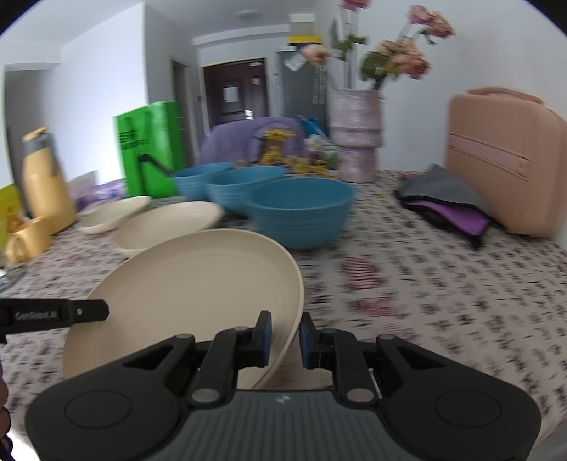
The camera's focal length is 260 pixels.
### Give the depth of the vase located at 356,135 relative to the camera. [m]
0.58

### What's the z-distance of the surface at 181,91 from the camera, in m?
3.35

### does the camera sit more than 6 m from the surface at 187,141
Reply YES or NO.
NO.

